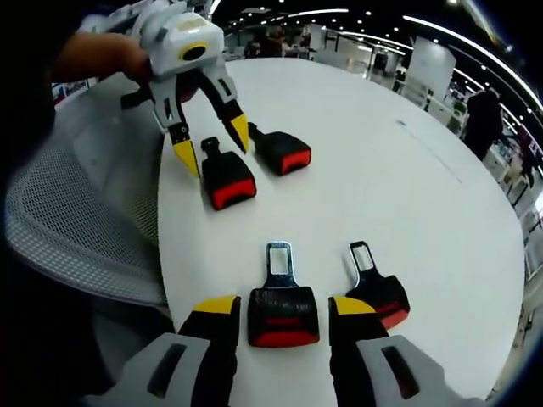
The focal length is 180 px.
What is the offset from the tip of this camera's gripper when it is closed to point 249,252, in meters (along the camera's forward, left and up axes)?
(0.039, 0.029, 0.022)

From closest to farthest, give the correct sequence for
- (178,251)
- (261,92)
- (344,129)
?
(178,251) < (344,129) < (261,92)

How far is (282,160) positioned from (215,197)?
8.9 centimetres

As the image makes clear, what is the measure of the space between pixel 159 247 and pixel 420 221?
12.91 inches

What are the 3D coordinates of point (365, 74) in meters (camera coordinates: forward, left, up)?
(2.877, -2.038, 3.123)

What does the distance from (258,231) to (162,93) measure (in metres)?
0.188

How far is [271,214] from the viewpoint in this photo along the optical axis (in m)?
0.192

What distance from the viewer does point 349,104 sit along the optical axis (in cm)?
43.6

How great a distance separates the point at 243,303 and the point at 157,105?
0.217m

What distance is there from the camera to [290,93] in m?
0.455

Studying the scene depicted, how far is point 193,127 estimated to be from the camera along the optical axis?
1.035 ft

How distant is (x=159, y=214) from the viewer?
185 mm

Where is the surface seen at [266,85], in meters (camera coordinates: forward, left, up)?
(0.520, 0.034, 0.436)

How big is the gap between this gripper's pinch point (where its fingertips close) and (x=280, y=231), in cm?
6.7

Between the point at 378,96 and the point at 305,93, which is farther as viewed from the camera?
the point at 378,96

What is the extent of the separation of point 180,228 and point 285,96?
451mm

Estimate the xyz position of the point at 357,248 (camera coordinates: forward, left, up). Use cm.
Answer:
(16.9, -8.3, -4.0)

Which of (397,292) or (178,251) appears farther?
(178,251)

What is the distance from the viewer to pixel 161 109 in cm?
14.4

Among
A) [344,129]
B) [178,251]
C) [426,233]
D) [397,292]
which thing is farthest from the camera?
[344,129]

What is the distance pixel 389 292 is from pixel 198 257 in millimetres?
174

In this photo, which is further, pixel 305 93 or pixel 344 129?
pixel 305 93

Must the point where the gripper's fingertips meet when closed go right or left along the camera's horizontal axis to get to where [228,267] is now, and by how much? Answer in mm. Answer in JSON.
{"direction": "left", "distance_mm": 48}

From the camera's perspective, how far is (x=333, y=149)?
0.895 ft

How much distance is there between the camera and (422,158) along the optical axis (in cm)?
29.6

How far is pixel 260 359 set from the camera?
10.7 centimetres

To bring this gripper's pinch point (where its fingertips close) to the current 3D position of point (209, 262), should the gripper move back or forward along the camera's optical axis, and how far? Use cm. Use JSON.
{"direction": "forward", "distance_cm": 3.1}
